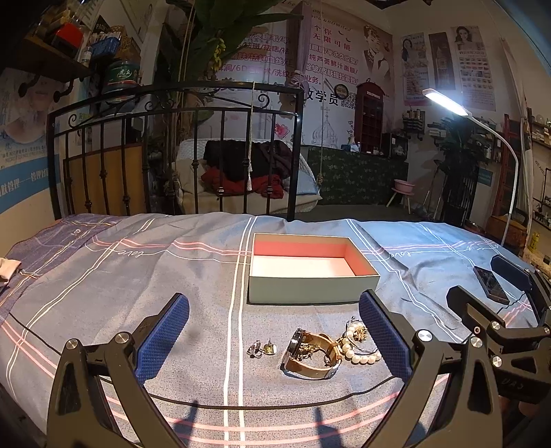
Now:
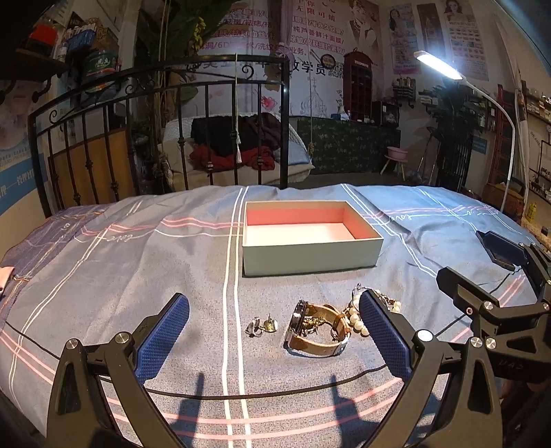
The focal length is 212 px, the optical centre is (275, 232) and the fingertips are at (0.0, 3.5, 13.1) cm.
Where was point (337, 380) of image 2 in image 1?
[326, 400]
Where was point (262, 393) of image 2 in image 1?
[259, 406]
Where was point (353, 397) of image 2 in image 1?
[339, 415]
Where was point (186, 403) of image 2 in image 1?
[189, 410]
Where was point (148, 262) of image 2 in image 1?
[158, 281]
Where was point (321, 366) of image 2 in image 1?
[313, 387]
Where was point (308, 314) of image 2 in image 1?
[305, 341]
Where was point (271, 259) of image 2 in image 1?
[275, 289]
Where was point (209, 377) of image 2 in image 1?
[211, 389]
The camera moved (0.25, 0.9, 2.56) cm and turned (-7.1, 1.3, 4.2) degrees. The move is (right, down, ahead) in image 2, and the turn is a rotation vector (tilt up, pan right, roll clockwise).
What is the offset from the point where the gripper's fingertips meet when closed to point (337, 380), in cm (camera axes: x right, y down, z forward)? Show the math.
Same point in image 1: (326, 400)
Lens distortion: too large to triangulate
Estimated depth ≈ 13.4 cm
Right of the camera ≈ 5.0 cm
Down from the camera ≈ 11.9 cm
From the fingertips = (right, down, depth) − fingertips = (5.0, 11.9, 13.4) − (0.0, 3.5, 13.1) = (5.0, 8.4, 0.3) cm
Between the fingers? no
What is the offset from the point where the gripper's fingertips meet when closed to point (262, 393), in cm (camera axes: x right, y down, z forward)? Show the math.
Same point in image 1: (259, 406)
Lens distortion: too large to triangulate
Estimated depth ≈ 12.4 cm
Right of the camera ≈ -0.9 cm
Down from the camera ≈ 12.0 cm
From the fingertips = (right, down, depth) − fingertips = (-0.9, 12.0, 12.4) − (0.0, 3.5, 13.1) = (-0.9, 8.5, -0.7) cm
Between the fingers? no
